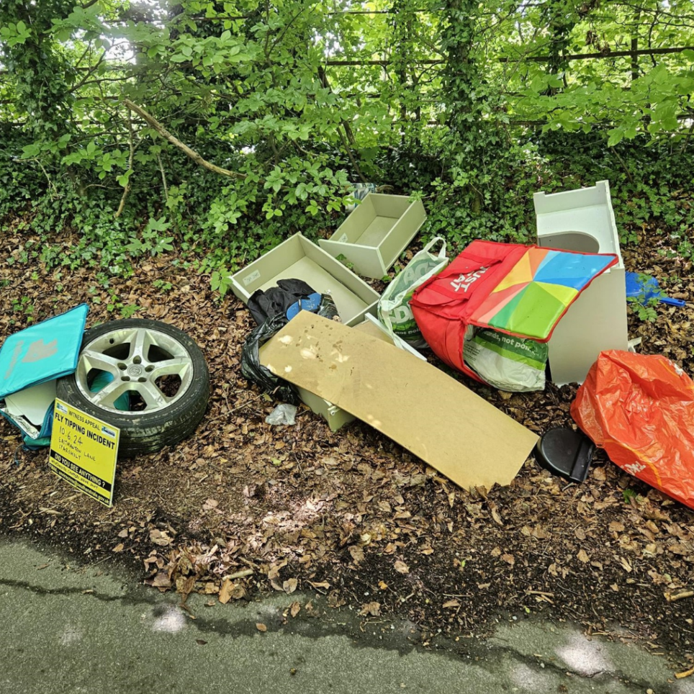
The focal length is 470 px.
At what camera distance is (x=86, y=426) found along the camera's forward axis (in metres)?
2.79

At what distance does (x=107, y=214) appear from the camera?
4.80m

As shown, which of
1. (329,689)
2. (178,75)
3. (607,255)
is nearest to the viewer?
(329,689)

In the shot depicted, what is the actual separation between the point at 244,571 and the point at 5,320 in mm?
3296

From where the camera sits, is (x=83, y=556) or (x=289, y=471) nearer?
(x=83, y=556)

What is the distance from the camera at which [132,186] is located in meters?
4.96

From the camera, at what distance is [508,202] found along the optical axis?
459cm

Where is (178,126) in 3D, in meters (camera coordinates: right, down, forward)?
(-1.92, -2.53, 5.33)

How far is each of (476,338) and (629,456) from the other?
1.17 metres

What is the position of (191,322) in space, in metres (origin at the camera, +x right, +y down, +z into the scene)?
(-1.37, -0.21, 4.13)

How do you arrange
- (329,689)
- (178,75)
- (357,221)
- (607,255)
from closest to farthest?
(329,689) < (607,255) < (178,75) < (357,221)

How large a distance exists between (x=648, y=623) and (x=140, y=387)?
124 inches

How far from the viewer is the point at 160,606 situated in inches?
88.3

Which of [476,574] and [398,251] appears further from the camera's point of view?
[398,251]

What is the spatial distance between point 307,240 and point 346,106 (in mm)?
1292

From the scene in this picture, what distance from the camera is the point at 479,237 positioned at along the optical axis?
4.47 m

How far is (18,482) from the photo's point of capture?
115 inches

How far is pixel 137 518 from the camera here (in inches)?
105

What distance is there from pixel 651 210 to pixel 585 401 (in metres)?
2.70

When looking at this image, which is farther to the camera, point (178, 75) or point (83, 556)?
point (178, 75)

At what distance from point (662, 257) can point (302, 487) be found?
12.4 feet

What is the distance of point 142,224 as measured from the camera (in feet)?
16.2

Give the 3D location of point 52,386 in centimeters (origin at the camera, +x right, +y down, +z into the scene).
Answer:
(-191, 26, 305)
